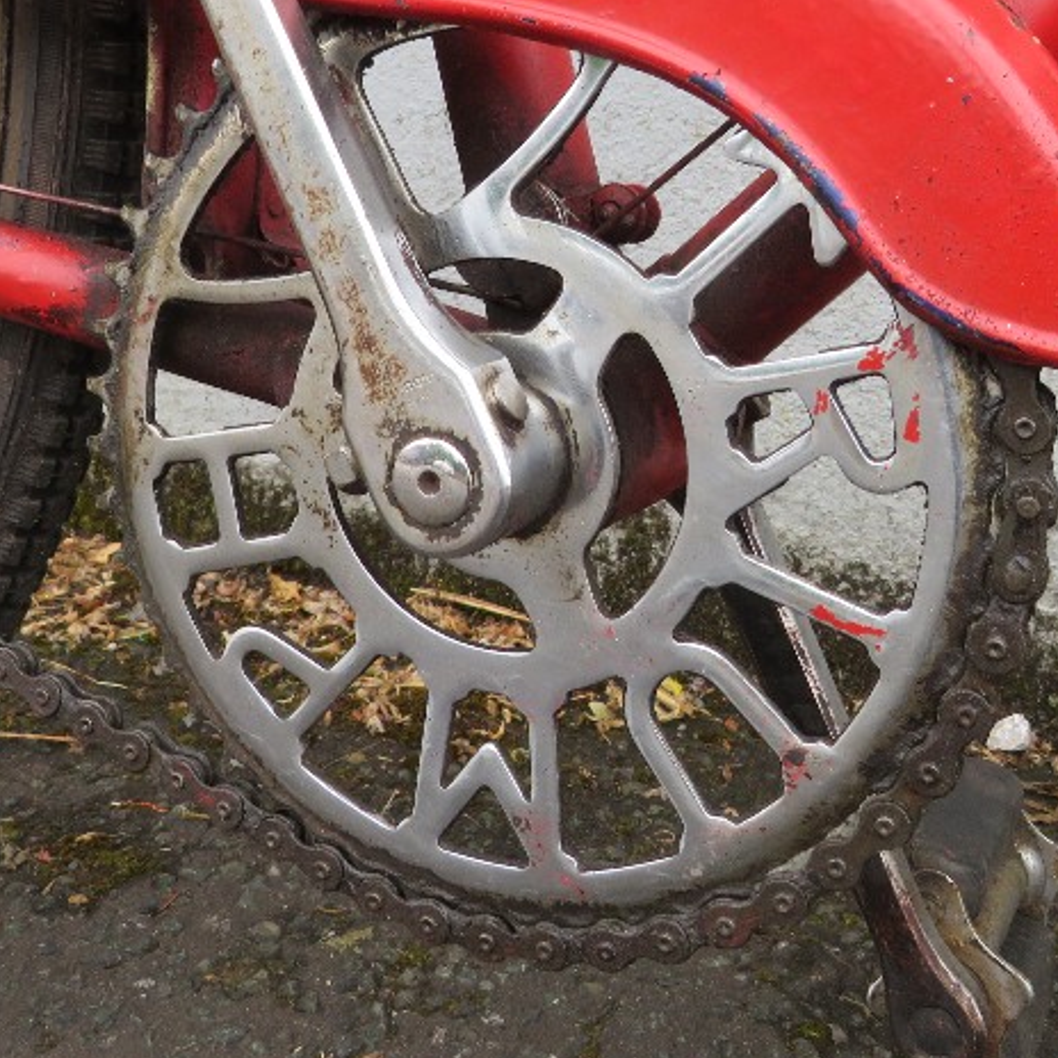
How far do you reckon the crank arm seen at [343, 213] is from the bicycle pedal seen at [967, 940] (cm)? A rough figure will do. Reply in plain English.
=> Close to 22 cm.
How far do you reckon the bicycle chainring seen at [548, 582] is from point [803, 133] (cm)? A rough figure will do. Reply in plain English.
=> Close to 11 cm.
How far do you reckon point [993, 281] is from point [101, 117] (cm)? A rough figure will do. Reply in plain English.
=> Close to 22 cm.
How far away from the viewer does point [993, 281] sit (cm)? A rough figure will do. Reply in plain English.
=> Estimated at 39 cm.
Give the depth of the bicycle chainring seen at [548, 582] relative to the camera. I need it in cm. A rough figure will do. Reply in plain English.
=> Roughly 44 cm from the viewpoint.
